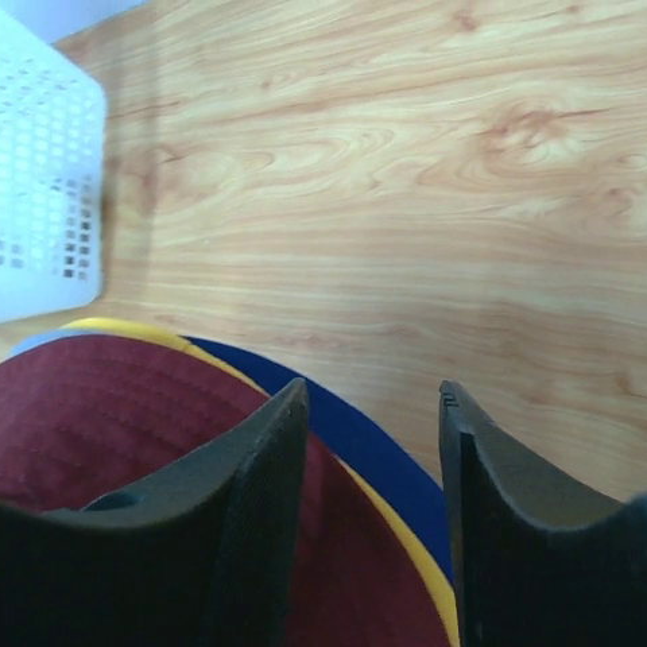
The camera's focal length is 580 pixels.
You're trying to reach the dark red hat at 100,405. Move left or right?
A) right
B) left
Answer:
B
